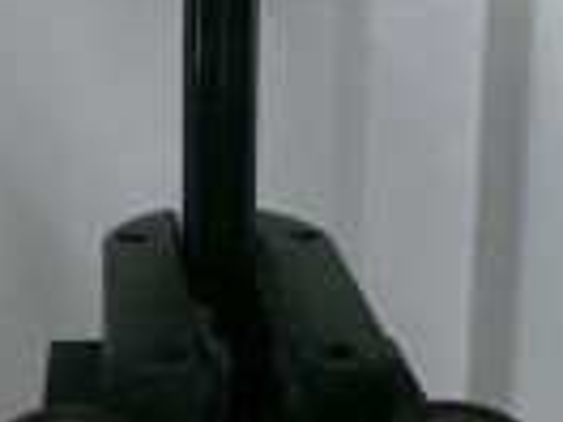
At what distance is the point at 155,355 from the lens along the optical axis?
77 millimetres

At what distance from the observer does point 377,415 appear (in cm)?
7.7

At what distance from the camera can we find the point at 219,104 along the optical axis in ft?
0.289

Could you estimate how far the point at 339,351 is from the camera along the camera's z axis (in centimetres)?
8.0

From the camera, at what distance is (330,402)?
0.250 feet

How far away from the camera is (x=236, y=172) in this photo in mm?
91

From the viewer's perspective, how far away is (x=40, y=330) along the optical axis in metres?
0.156

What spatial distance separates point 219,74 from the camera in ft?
0.287

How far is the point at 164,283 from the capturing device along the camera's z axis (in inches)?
3.55
